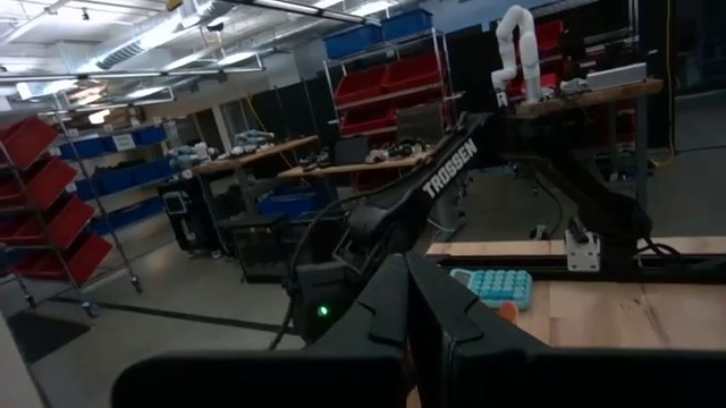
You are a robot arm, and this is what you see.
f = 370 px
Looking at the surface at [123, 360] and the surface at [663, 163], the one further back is the surface at [663, 163].
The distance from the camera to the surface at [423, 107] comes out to 11 feet.
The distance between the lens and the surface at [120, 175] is 14 feet.
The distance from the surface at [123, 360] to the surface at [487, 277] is 8 feet.
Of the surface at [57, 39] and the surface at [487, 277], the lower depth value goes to the surface at [487, 277].
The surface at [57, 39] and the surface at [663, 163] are 23 feet apart.
